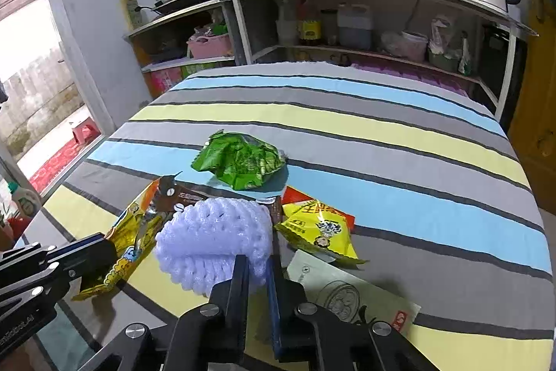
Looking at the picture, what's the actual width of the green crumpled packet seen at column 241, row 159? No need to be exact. 6 centimeters
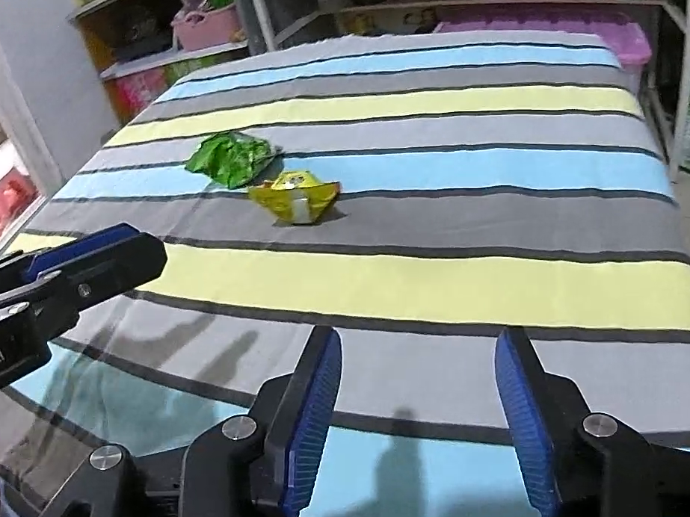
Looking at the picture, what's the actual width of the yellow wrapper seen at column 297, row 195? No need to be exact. 3 centimeters
